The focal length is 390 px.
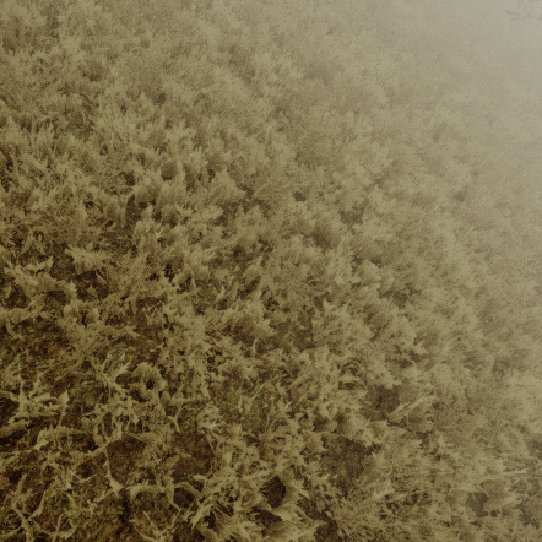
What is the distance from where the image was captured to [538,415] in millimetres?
4837

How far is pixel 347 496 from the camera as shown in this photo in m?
3.49

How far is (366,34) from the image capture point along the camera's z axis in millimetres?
8054

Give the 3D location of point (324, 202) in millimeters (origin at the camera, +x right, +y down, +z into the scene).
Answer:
(679, -893, 5301)

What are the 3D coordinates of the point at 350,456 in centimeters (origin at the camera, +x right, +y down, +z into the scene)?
(73, 177, 379)

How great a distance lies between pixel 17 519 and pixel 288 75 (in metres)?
6.33

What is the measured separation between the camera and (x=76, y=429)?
8.63 ft

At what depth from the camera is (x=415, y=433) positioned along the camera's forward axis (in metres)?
4.17

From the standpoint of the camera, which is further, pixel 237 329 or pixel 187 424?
pixel 237 329

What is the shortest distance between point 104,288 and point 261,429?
76.5 inches

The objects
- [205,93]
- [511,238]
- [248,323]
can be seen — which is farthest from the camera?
[511,238]

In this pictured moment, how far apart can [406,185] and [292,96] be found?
2235mm

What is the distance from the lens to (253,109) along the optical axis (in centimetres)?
520

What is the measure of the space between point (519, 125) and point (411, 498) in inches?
314

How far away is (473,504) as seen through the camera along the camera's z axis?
4.14 metres

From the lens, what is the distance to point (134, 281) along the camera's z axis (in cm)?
334

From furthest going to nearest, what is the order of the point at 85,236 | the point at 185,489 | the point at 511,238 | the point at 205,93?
the point at 511,238 > the point at 205,93 > the point at 85,236 > the point at 185,489

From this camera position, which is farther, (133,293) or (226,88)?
(226,88)

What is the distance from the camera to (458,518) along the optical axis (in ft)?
12.7

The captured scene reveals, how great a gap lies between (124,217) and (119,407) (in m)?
1.83

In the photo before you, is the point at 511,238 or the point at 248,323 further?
the point at 511,238

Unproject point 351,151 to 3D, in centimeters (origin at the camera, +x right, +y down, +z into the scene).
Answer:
(108, -165, 558)

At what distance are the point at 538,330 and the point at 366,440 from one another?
143 inches
